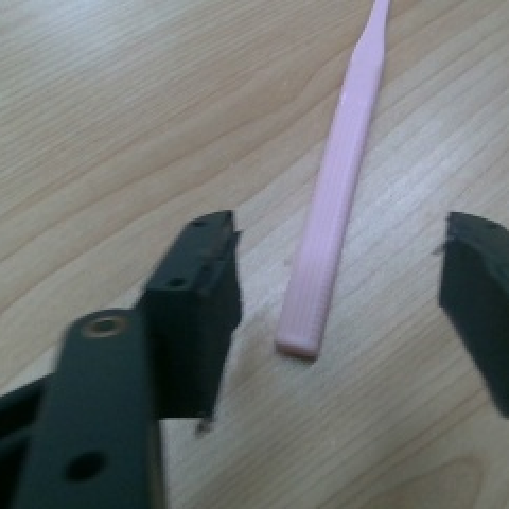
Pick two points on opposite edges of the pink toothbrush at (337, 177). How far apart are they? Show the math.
Real size ≈ 1.2 cm
Edge pixels: (319, 173), (356, 182)
Size in the image = √((356 − 319)² + (182 − 173)²) = 38 px
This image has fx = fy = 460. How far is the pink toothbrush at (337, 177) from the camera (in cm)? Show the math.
Distance = focal length × real size ÷ size in the image = 460 × 1.2 ÷ 38 = 14.5 cm
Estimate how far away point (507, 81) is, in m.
0.172
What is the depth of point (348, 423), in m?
0.125
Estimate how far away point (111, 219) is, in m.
0.145
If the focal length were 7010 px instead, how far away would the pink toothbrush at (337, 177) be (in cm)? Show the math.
Distance = focal length × real size ÷ size in the image = 7010 × 1.2 ÷ 38 = 221.4 cm
